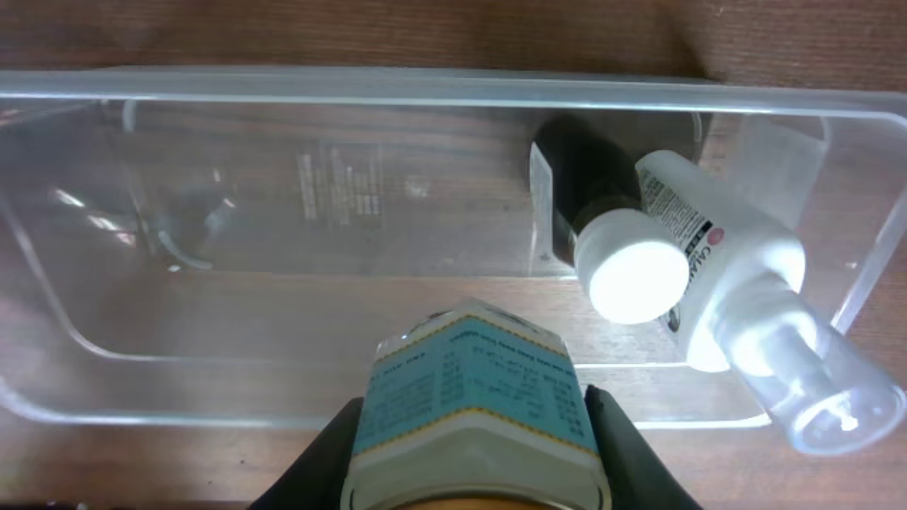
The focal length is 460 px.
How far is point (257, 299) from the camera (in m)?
0.278
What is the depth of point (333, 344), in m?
0.295
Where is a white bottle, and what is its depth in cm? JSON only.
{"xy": [741, 323], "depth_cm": 14.9}
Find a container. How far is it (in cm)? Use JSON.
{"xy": [257, 211], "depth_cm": 25.0}
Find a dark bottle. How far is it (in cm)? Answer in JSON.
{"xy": [618, 247], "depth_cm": 13.3}
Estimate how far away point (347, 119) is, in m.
0.226
